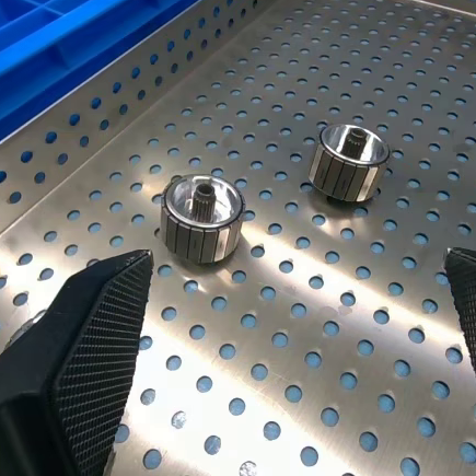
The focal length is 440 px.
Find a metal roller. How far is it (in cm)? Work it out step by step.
Pixel: (336, 159)
Edges: (339, 198), (360, 126)
Apparent size = sqrt((360 - 339)^2 + (198 - 126)^2) = 75 px
Actual size: about 3.7 cm
Distance = focal length * actual size / apparent size = 440 * 3.7 / 75 = 21.7 cm
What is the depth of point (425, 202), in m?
0.231
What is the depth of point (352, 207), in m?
0.230
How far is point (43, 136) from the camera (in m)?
0.216
